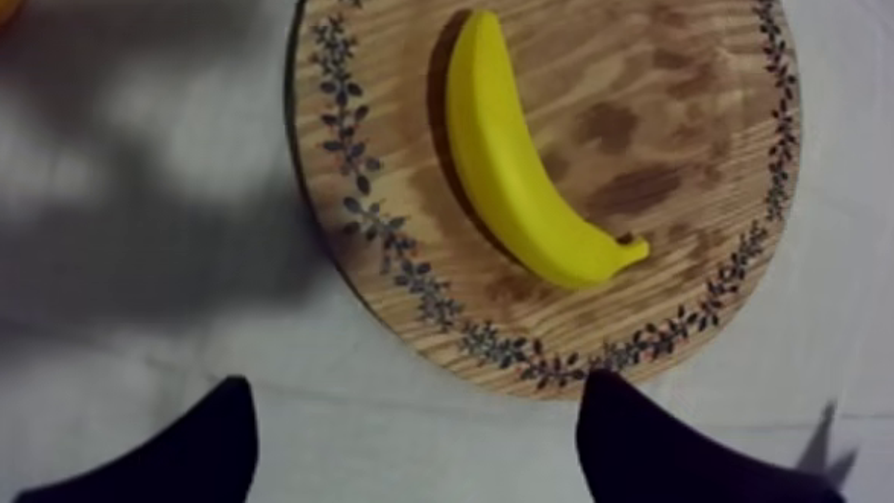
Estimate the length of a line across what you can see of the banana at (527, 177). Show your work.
True size ≈ 13.7 cm
Edge pixels: (450, 60), (599, 284)
Apparent size = √((599 − 450)² + (284 − 60)²) = 269 px
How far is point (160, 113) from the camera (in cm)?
25.9
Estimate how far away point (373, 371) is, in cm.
30.0
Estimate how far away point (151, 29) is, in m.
0.25
